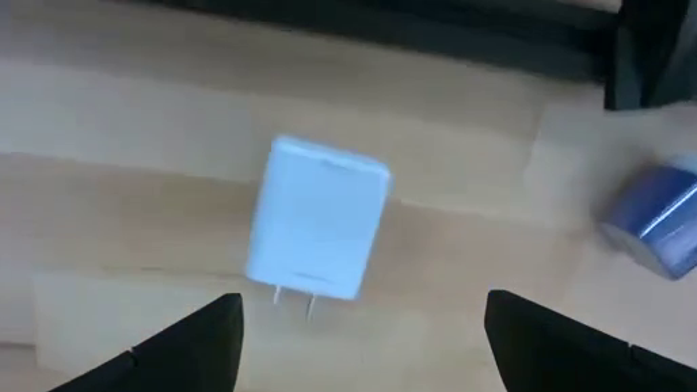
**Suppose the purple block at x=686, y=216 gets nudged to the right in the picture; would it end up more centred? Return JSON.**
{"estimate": "no"}

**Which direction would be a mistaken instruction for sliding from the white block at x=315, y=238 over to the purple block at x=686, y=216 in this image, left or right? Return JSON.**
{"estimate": "left"}

